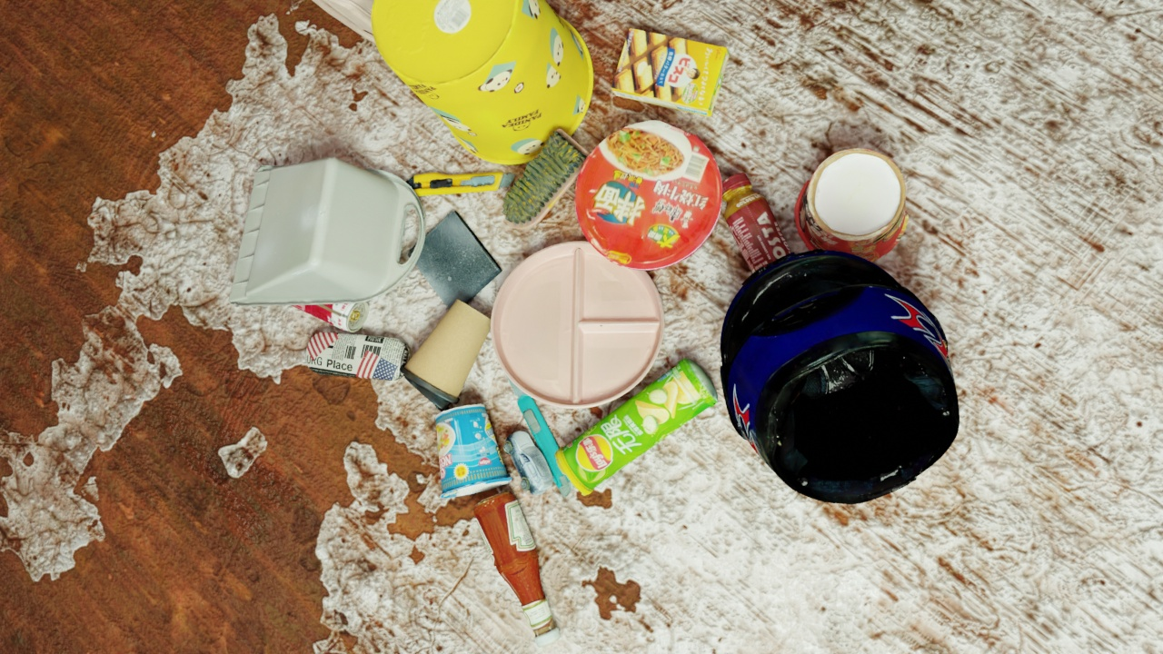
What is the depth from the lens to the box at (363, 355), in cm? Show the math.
Opposite edges: (305, 349), (407, 359)
True size parallel to the image plane ≈ 14.8 cm
Size in pixels = sqrt((407 - 305)^2 + (359 - 349)^2) = 102 px
Focal length ≈ 830 px
Distance from the camera = focal length * true size / size in pixels = 830 * 14.8 / 102 = 120.4 cm
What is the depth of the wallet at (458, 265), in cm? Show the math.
Opposite edges: (428, 231), (477, 294)
True size parallel to the image plane ≈ 11.3 cm
Size in pixels = sqrt((477 - 428)^2 + (294 - 231)^2) = 80 px
Distance from the camera = focal length * true size / size in pixels = 830 * 11.3 / 80 = 117.2 cm
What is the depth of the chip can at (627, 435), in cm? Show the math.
Opposite edges: (567, 478), (707, 375)
True size parallel to the image plane ≈ 22.4 cm
Size in pixels = sqrt((707 - 567)^2 + (478 - 375)^2) = 174 px
Distance from the camera = focal length * true size / size in pixels = 830 * 22.4 / 174 = 106.9 cm
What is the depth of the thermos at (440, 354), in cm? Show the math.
Opposite edges: (484, 314), (421, 393)
True size parallel to the image plane ≈ 13.8 cm
Size in pixels = sqrt((484 - 421)^2 + (393 - 314)^2) = 101 px
Distance from the camera = focal length * true size / size in pixels = 830 * 13.8 / 101 = 113.4 cm
